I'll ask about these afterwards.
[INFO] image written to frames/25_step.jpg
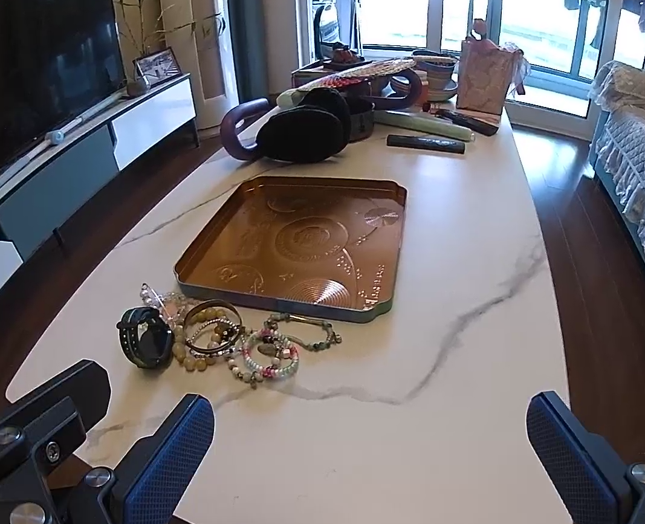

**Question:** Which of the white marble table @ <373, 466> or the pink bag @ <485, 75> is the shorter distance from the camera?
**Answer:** white marble table

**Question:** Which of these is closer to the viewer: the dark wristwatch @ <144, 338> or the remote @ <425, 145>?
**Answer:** dark wristwatch

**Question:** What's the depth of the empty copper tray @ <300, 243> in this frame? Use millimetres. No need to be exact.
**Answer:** 459

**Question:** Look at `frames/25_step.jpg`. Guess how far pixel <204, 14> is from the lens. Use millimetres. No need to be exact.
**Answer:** 1517

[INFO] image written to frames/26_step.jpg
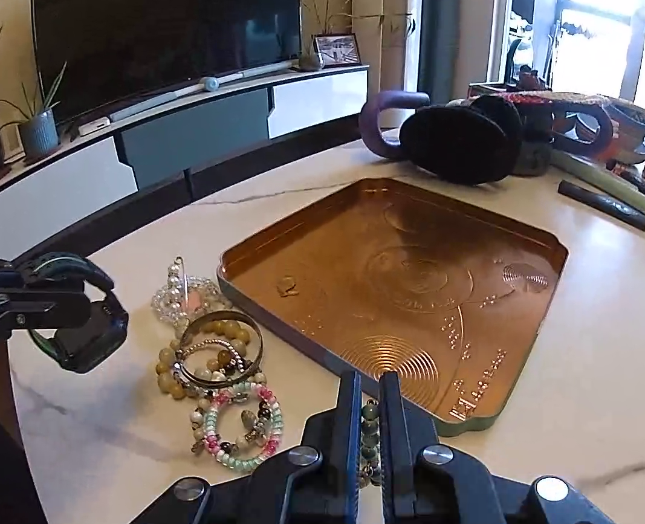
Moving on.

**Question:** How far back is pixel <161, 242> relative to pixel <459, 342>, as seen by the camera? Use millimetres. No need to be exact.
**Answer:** 134

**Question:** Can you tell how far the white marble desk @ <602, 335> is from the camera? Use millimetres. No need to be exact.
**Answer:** 238

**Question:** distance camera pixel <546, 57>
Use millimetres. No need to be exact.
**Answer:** 2404

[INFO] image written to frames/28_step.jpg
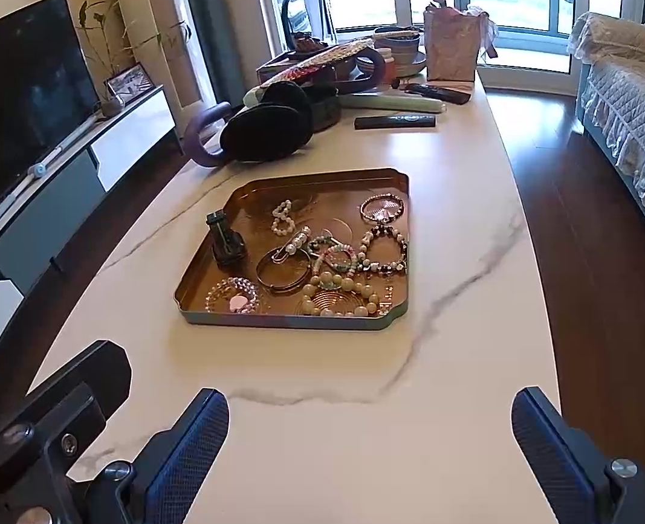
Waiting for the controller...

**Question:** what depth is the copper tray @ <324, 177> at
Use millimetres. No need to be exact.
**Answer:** 520

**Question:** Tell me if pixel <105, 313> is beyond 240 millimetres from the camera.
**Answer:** Yes

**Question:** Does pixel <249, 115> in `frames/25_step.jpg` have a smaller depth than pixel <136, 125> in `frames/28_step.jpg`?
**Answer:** Yes

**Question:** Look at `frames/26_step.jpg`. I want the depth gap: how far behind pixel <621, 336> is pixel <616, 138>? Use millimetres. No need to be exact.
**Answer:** 310

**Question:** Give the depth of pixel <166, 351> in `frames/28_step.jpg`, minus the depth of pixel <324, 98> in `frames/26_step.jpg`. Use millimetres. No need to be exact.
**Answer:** -1159

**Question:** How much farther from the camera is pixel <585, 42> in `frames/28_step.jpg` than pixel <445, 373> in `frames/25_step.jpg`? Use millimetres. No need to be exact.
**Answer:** 723

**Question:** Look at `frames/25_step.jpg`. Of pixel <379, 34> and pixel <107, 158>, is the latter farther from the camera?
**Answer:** No

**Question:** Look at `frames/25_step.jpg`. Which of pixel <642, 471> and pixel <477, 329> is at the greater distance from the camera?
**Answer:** pixel <477, 329>

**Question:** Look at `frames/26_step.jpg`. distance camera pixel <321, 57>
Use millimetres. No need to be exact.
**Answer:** 1485

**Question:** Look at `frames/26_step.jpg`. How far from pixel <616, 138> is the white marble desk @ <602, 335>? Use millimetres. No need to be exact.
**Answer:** 565

